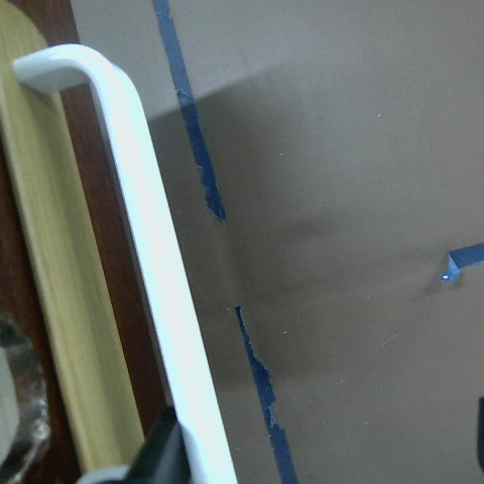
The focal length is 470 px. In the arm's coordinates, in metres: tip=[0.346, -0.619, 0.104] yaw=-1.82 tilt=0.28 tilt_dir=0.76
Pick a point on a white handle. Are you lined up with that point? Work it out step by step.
White handle: pixel (58, 68)
Where the gripper would land: (365, 351)
Gap right in the picture ≈ -0.081 m
Gap up in the picture ≈ 0.117 m
Picture right, in the arm's axes = (cos(yaw), sin(yaw)) = (cos(-1.82), sin(-1.82)) = (-0.247, -0.969)
Picture up, in the arm's axes = (-sin(yaw), cos(yaw)) = (0.969, -0.247)
Move = gap right × picture right + gap up × picture up = -0.081 × (-0.247, -0.969) + 0.117 × (0.969, -0.247) = (0.133, 0.050) m
Goal = tip + move = (0.346, -0.619) + (0.133, 0.050) = (0.479, -0.569) m
Distance to move = √(0.133² + 0.050²) = 0.142 m
Lined up (within 0.02 m)? 0.142 ≥ 0.02, so no
